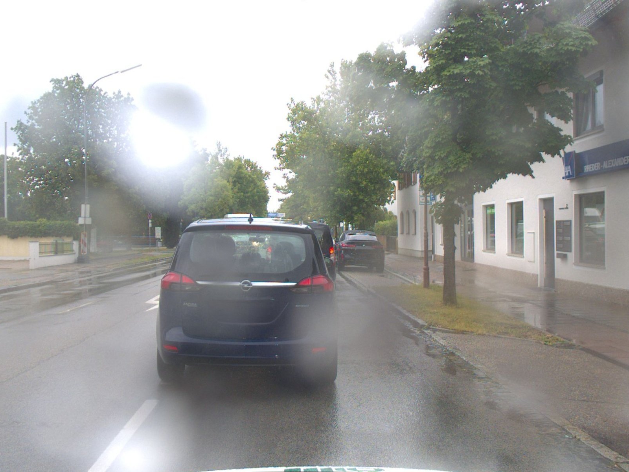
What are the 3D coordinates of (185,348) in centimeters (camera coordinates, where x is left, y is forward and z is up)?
(115, 565, -96)

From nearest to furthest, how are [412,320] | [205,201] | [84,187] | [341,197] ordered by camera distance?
[412,320]
[341,197]
[84,187]
[205,201]

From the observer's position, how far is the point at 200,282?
5703mm

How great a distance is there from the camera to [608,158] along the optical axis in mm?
13555

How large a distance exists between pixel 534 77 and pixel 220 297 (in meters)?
8.57

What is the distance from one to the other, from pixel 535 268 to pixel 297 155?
21564mm

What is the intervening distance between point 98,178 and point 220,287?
35179 mm

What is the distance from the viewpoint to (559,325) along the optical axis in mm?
10561

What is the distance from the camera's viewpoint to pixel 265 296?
5.71 m

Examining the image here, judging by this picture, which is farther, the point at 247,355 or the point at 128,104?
the point at 128,104

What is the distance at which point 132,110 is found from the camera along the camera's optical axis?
134 ft

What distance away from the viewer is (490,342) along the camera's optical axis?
355 inches

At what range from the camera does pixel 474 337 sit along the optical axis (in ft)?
30.8

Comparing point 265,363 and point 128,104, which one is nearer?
point 265,363

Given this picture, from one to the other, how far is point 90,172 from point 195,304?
35385 millimetres

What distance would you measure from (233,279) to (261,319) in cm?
42

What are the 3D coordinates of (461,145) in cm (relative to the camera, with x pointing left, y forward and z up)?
(-308, 1335, 180)

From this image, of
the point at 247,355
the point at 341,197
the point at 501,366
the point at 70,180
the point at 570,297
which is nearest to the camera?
the point at 247,355

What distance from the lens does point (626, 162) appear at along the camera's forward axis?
42.0 ft

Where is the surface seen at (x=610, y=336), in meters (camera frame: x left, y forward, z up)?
(-4.35, 9.43, -1.41)

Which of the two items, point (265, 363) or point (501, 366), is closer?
point (265, 363)

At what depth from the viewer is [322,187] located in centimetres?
3765

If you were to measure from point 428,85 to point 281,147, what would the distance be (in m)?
27.5
